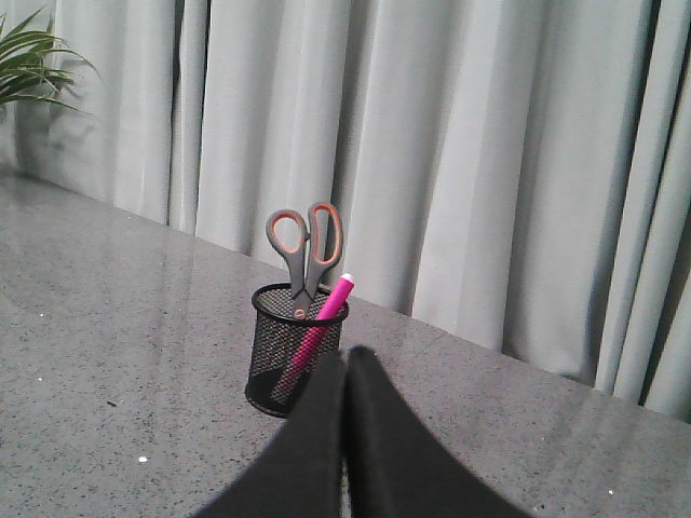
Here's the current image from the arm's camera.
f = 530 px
**Work out how far the spot at pixel x=268, y=296 is from the camera's viewpoint. Answer in cm. Answer in JSON.**
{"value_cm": 50.7}

**From the camera's point of view, is the spot at pixel x=123, y=432 or the spot at pixel x=131, y=165 farther away? Answer in JSON.**
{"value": "spot at pixel x=131, y=165"}

**How far from the spot at pixel x=279, y=148 is the spot at pixel x=347, y=432 (cm)? Answer in JSON.**
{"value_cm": 77.6}

**Has the spot at pixel x=254, y=278 got more than 60 cm of space between it and the camera? Answer in JSON.**
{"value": true}

